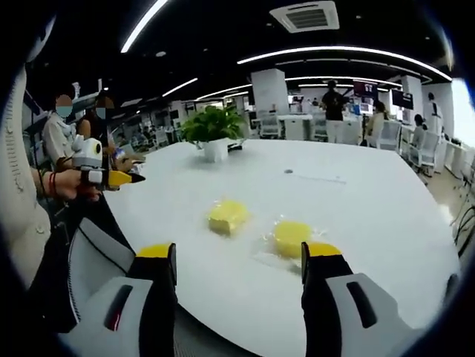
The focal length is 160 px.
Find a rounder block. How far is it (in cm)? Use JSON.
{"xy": [292, 238], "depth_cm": 27.8}
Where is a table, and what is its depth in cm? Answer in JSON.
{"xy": [372, 201], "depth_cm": 35.7}
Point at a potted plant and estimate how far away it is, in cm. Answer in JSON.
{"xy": [212, 128], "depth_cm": 79.1}
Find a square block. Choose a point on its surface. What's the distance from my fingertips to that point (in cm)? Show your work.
Where the fingertips would meet: pixel (251, 239), depth ≈ 12.8 cm
Square block: pixel (228, 215), depth ≈ 37.7 cm
Forward = object depth − fingertip depth = 37.7 − 12.8 = 24.9 cm
Right of the fingertips ≈ -3.5 cm
Down from the fingertips ≈ 4.2 cm
Straight-line distance = √(forward² + right² + down²) = √(24.9² + (-3.5)² + 4.2²) = 25.5 cm
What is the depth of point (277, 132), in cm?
326.2
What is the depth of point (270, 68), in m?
4.45
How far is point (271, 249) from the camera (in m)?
0.31
